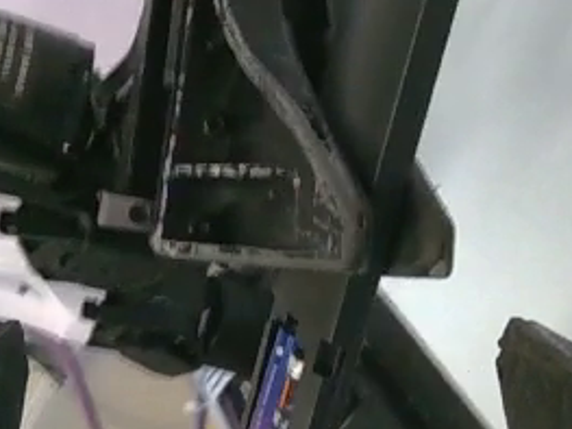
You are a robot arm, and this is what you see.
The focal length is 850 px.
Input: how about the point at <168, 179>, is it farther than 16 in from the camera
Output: No.
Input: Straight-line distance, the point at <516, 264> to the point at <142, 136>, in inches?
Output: Roughly 10.6 in.
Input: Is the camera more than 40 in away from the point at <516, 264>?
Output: No.
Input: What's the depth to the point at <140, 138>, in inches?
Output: Roughly 9.9 in.
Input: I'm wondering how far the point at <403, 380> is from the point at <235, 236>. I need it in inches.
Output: Roughly 12.0 in.
